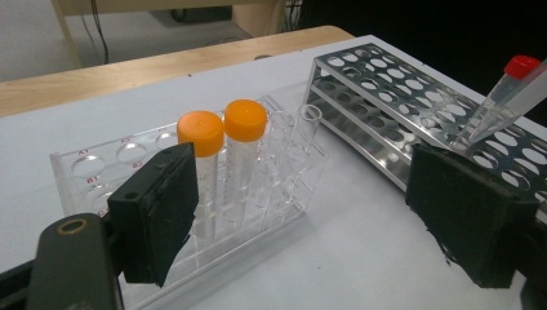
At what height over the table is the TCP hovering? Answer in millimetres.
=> 126
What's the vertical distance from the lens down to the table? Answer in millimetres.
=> 205
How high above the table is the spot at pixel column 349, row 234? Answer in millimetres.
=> 0
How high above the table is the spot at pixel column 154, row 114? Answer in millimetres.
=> 0
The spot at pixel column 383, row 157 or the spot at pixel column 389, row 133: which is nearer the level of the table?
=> spot at pixel column 383, row 157
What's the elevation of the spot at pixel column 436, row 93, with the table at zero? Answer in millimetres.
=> 76
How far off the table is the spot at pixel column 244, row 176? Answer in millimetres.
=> 78
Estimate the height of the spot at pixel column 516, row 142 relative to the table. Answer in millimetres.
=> 74
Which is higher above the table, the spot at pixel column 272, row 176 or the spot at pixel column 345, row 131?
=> spot at pixel column 272, row 176
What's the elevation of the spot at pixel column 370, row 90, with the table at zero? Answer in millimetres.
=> 74
